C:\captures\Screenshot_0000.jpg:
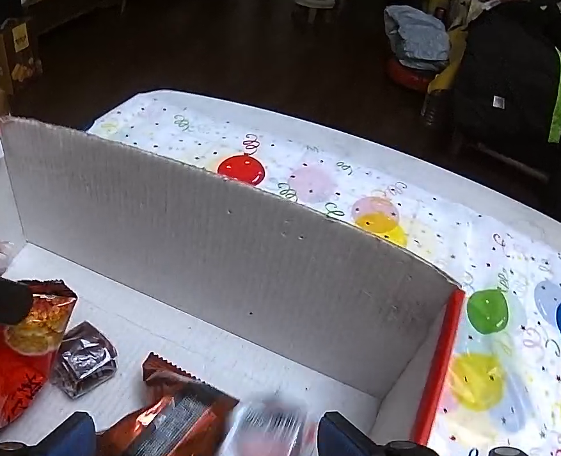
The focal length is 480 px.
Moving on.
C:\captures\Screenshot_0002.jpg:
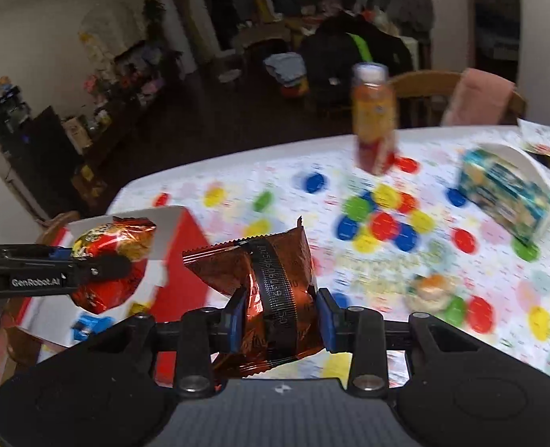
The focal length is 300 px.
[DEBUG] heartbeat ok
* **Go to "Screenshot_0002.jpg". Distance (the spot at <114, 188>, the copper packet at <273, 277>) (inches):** 98.1
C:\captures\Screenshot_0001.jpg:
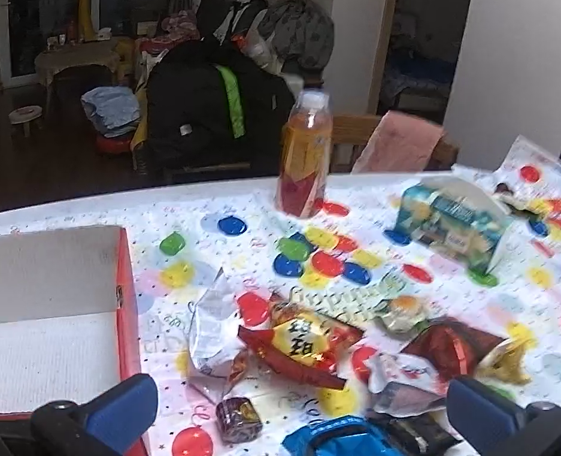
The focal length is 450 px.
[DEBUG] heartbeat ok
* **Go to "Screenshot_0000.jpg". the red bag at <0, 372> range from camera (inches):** 7.7
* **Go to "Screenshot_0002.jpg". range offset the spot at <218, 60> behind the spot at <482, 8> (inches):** 73.3
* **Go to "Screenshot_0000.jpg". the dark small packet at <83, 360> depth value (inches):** 9.2
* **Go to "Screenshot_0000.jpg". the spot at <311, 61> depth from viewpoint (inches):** 94.3
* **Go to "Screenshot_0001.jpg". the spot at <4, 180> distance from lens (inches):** 88.6
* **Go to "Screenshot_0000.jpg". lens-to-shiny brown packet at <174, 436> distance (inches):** 6.9
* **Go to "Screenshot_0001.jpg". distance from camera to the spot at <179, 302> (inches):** 19.2
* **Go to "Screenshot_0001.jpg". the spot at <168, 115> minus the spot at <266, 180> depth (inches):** 45.5
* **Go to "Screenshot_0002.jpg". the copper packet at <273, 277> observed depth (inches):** 5.1
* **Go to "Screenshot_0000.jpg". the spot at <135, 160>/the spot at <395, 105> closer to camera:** spot at <135, 160>
